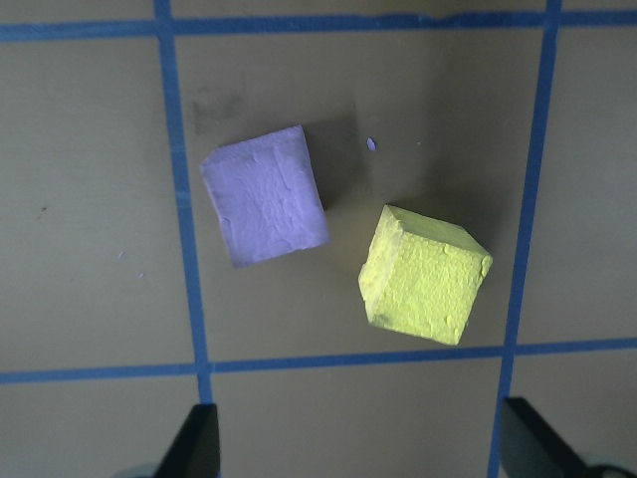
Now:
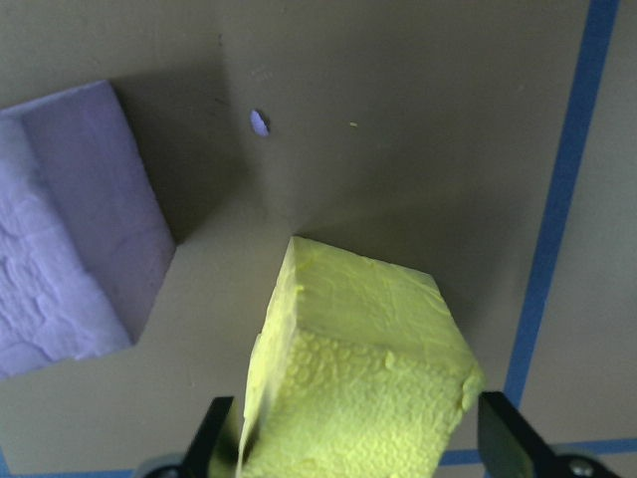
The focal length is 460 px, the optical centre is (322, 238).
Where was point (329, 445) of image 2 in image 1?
[417, 296]
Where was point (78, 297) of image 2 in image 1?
[311, 216]
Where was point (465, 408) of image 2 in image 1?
[483, 275]
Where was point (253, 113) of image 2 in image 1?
[368, 139]
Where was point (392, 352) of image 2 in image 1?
[447, 244]
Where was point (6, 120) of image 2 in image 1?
[295, 141]
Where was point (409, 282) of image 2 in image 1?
[450, 227]
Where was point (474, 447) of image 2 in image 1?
[496, 344]
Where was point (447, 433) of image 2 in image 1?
[475, 289]
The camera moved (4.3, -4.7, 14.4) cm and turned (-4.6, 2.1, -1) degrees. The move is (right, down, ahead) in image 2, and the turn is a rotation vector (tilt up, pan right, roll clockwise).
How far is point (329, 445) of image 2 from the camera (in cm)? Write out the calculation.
In image 1: (417, 296)
Lens distortion: small
Without the rotation = (417, 296) rotated by (4.6, -2.1, 1) degrees = (398, 260)
Shift in y = 260 - 445 = -185 px
Pixels from centre = 260 - 238 = 22 px
Depth = (focal length * move down - pixels from centre * move ahead) / shift = (460 * (-4.7) - 22 * 14.4) / (-185) = (-2162 - 316.8) / (-185) = -2478.8 / (-185) = 13.4 cm
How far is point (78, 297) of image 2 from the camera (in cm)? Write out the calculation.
In image 1: (311, 216)
Lens distortion: small
Without the rotation = (311, 216) rotated by (4.6, -2.1, 1) degrees = (295, 178)
Shift in x = 295 - 78 = 217 px
Pixels from centre = 295 - 322 = -27 px
Depth = (focal length * move right - pixels from centre * move ahead) / shift = (460 * 4.3 - (-27) * 14.4) / 217 = (1978 - (-388.8)) / 217 = 2366.8 / 217 = 10.9 cm
